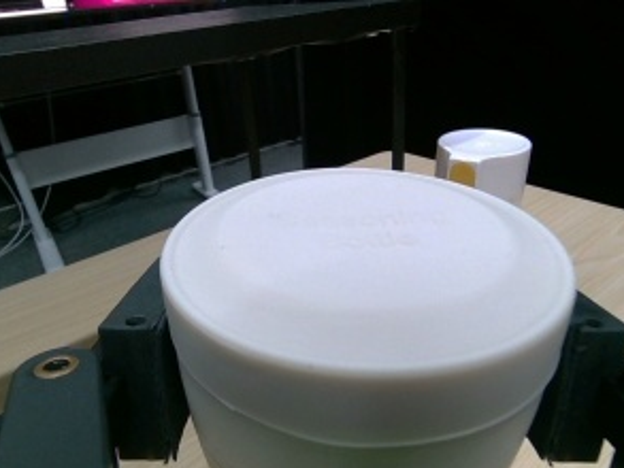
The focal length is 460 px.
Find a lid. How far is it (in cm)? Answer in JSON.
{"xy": [369, 290], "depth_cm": 6.5}
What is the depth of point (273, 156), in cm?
270.0
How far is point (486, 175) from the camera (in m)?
0.300
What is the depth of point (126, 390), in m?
0.076
